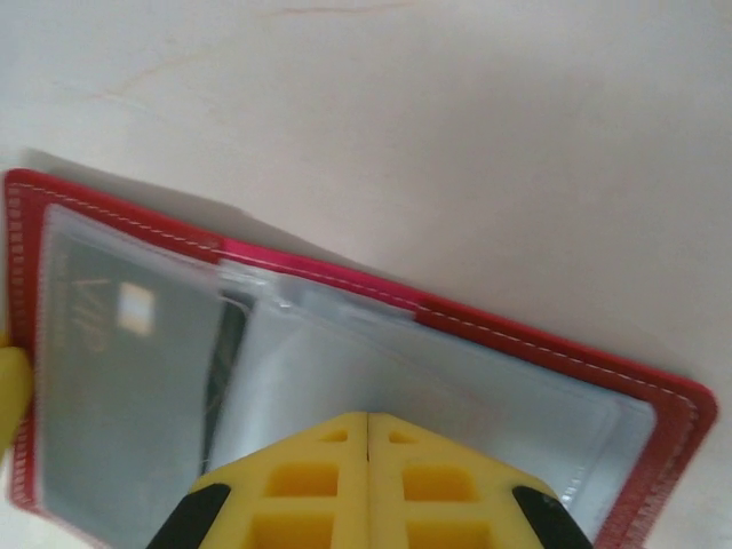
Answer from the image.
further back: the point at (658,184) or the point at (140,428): The point at (140,428).
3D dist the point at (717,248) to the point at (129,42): 4.7 inches.
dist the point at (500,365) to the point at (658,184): 1.7 inches.
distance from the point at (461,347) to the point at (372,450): 1.2 inches.
